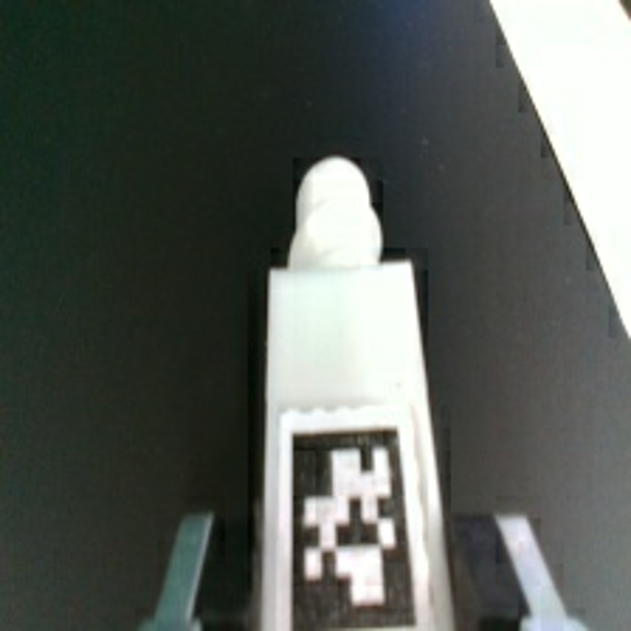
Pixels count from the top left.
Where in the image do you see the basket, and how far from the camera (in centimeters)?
Not in view.
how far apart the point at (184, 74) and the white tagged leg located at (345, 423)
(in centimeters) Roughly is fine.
13 cm.
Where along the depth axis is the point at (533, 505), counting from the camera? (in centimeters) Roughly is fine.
11 cm.
